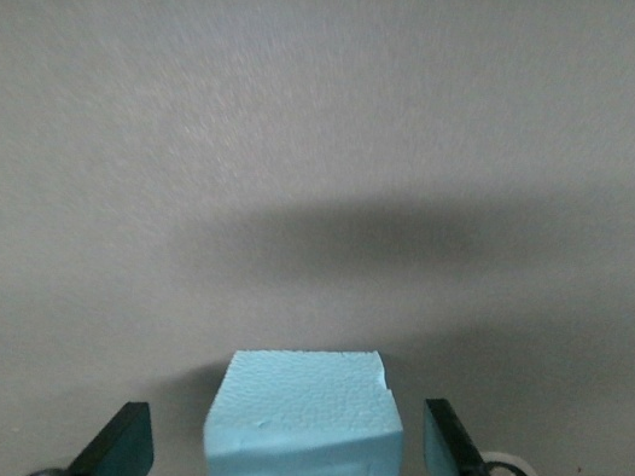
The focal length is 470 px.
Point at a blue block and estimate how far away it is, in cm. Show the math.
Pixel: (303, 424)
Edges: (204, 444), (401, 444)
Size in pixels = 401 - 204 = 197 px
Real size ≈ 5.6 cm
Distance from the camera = focal length × real size / size in pixels = 470 × 5.6 / 197 = 13.4 cm
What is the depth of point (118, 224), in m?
0.178
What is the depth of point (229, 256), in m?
0.179
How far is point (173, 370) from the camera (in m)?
0.187
